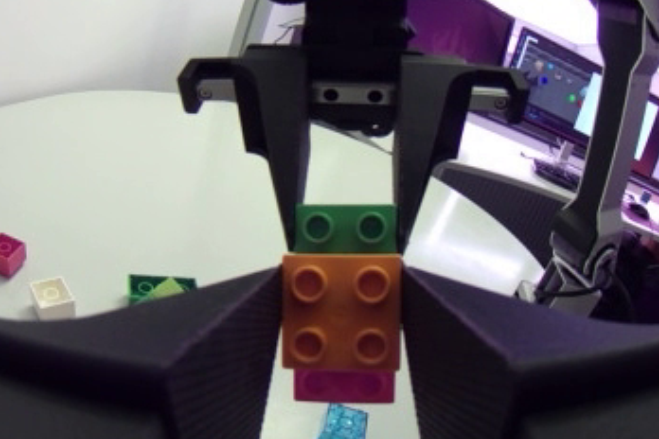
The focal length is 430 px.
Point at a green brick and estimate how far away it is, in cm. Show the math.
Pixel: (339, 229)
Endpoints: (296, 228), (394, 228)
Apparent size = 394 - 296 = 98 px
True size ≈ 2.9 cm
Distance from the camera = focal length * true size / apparent size = 430 * 2.9 / 98 = 12.7 cm
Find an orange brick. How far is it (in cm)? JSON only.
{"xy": [339, 286], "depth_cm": 10.9}
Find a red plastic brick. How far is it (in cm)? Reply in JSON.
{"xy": [322, 385], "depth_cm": 10.7}
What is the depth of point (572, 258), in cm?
44.8
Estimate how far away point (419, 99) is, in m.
0.160
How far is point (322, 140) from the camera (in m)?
0.967
